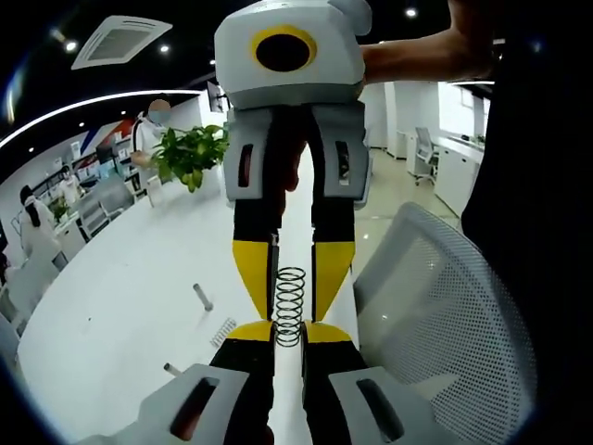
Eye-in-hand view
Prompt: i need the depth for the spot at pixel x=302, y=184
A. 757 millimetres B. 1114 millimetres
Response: A

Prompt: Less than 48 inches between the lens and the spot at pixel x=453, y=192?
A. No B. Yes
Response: A

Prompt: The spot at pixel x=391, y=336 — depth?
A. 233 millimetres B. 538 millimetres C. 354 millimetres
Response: A

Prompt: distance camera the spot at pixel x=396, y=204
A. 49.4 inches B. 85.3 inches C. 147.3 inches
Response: B

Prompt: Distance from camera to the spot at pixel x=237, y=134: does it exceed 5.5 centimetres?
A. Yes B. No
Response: A

